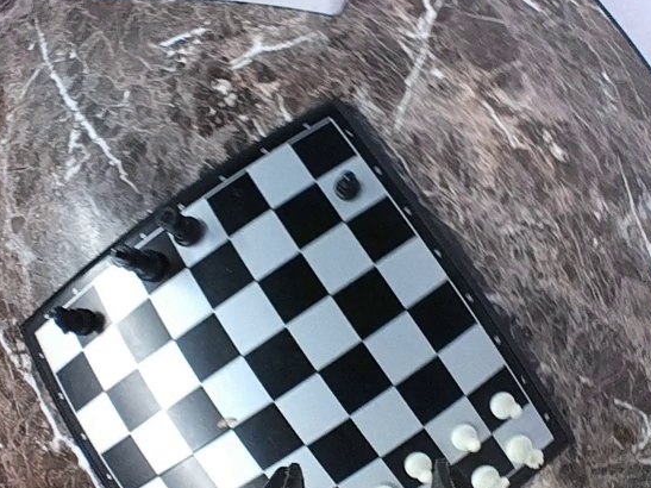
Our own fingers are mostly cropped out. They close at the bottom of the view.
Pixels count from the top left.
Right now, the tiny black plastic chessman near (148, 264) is 186 millimetres from the gripper tips.
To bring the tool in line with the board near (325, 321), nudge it left.
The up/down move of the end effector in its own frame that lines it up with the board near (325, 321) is 36 millimetres down.
